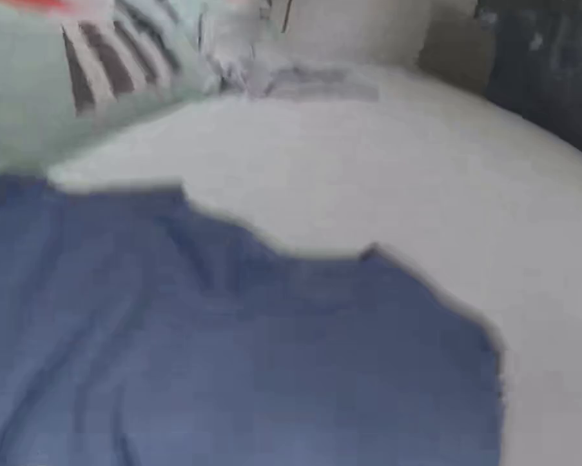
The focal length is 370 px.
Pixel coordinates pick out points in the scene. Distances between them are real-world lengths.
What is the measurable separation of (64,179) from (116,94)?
0.380ft

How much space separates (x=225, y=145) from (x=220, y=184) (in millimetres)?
86

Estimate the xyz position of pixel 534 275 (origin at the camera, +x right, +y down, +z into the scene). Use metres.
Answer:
(0.236, 0.029, 0.307)

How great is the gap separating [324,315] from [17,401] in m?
0.162

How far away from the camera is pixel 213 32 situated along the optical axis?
1.944ft

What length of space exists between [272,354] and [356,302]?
0.067 m

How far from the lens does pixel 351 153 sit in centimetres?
42.8

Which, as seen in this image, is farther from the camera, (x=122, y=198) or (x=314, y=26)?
(x=314, y=26)

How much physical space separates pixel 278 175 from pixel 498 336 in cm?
23.3

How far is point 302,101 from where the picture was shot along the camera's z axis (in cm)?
57.2

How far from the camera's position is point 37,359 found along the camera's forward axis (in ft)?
0.447

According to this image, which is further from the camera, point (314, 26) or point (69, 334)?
point (314, 26)

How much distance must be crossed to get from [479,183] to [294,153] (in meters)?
0.251

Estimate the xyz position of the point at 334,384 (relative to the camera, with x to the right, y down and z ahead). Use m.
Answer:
(0.022, 0.070, 0.161)

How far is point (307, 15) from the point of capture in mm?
2327

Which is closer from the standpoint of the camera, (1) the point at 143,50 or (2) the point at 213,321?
(2) the point at 213,321

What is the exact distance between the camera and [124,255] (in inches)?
8.25

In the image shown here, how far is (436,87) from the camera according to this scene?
1036 millimetres

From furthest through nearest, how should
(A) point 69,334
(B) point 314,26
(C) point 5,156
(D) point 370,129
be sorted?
(B) point 314,26 → (D) point 370,129 → (C) point 5,156 → (A) point 69,334

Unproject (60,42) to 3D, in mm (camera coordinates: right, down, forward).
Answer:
(-218, -207, 294)

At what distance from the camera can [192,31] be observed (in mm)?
630

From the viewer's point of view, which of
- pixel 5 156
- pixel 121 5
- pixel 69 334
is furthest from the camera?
pixel 121 5

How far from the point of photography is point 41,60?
27.7cm
